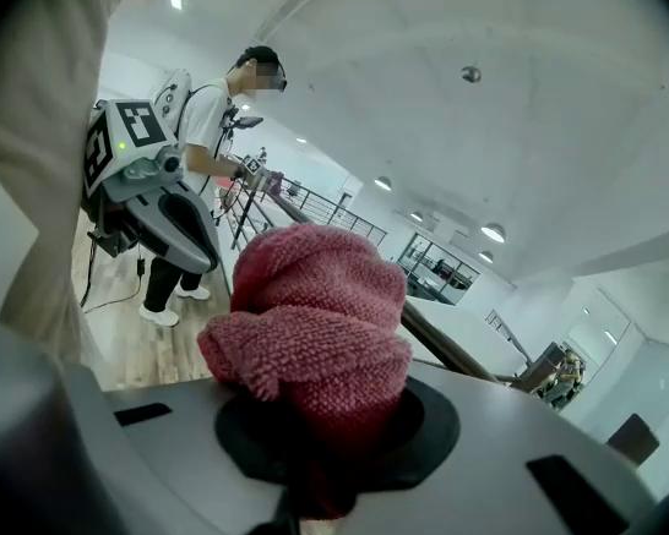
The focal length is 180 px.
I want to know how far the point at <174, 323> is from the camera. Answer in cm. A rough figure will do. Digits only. 118
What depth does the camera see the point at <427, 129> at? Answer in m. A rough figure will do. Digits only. 3.23
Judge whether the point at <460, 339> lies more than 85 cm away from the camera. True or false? True.
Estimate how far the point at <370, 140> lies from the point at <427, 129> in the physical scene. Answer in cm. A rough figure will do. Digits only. 194
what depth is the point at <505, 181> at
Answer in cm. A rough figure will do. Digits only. 294
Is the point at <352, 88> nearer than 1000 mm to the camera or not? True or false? False.
